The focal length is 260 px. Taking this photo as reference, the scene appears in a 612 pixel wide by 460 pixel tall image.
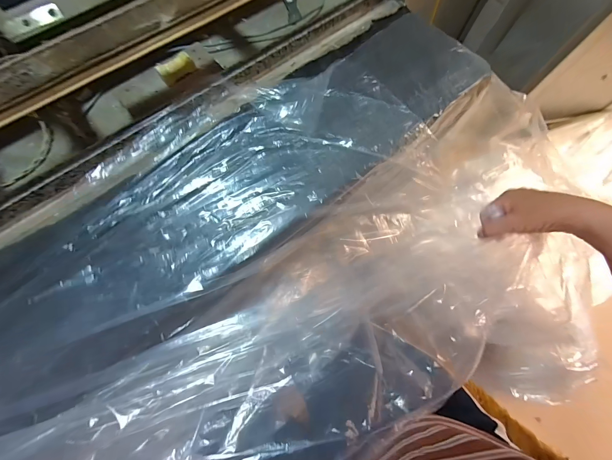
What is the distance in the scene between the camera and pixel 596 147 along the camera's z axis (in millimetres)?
1203

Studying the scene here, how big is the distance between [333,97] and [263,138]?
126 mm

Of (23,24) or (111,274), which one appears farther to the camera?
(23,24)

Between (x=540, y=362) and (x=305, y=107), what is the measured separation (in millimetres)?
814

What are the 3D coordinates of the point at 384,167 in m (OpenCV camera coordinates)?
(0.111, -0.088, 0.363)

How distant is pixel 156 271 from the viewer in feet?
1.00

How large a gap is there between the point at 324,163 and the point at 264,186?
0.290 feet

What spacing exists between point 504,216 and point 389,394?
11.42 inches

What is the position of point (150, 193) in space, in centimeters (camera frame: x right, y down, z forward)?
(-20.3, -4.7, 33.6)

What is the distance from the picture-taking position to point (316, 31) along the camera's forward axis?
41.5 centimetres

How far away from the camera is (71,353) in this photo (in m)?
0.28

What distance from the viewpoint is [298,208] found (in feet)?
1.08

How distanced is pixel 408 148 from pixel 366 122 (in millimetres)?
72

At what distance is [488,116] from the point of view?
0.76 metres

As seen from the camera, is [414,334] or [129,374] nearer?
[129,374]

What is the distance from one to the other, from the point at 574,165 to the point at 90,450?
191.3 cm

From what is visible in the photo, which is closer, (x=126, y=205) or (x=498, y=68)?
(x=126, y=205)

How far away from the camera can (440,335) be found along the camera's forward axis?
426 millimetres

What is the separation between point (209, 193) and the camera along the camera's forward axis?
339 millimetres

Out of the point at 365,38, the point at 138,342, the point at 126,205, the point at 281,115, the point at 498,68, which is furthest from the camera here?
the point at 498,68

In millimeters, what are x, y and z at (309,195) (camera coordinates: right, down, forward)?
(4, -45, 335)

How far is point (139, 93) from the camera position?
36.9 centimetres

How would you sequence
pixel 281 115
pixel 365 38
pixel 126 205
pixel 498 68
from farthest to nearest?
pixel 498 68
pixel 365 38
pixel 281 115
pixel 126 205
